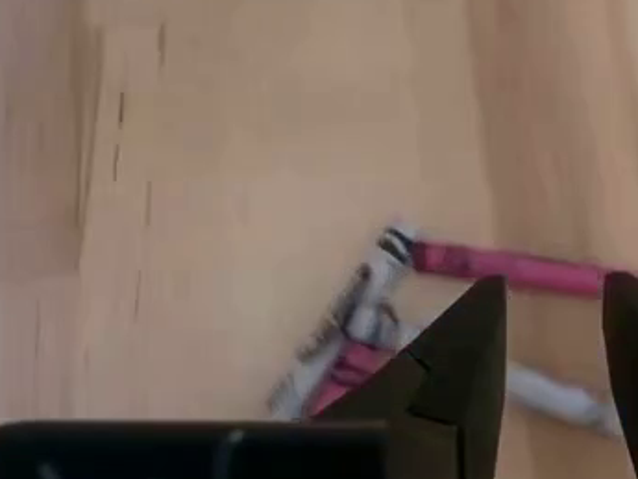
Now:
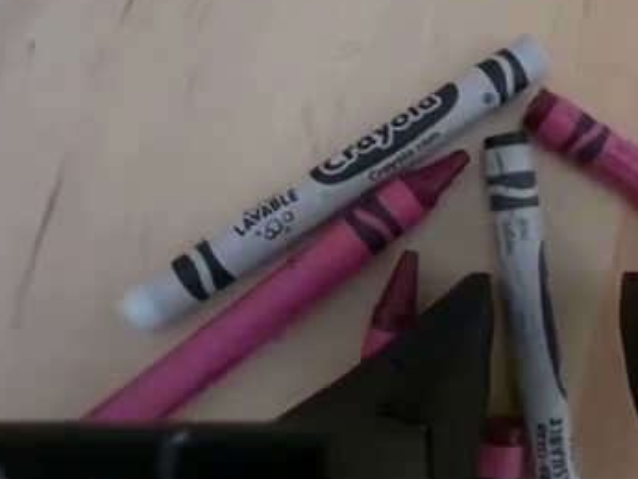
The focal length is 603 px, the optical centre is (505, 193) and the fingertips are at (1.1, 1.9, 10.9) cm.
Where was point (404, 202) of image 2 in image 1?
[362, 351]
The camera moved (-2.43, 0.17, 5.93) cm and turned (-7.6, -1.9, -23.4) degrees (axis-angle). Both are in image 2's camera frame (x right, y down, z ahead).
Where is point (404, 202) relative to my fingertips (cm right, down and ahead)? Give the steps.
In image 1: (362, 351)
Lens distortion: small
Without the rotation = (362, 351) rotated by (7.6, 1.9, 23.4) degrees = (351, 206)
Shift in x = 351 - 404 = -53 px
Pixels from centre = 351 - 505 = -154 px
Depth = (focal length * move right - pixels from centre * move ahead) / shift = (603 * (-2.43) - (-154) * 5.93) / (-53) = (-1465.29 - (-913.22)) / (-53) = -552.07 / (-53) = 10.4 cm
Right of the camera = (x - centre x) * depth / focal length = (404 - 505) * 10.4 / 603 = -1.7 cm
Down from the camera = (y - centre y) * depth / focal length = (202 - 193) * 10.4 / 603 = 0.2 cm
Offset = (right, down, depth) - fingertips = (-1.7, 0.2, 10.4) - (1.1, 1.9, 10.9) = (-2.8, -1.7, -0.5) cm
Between the fingers? maybe
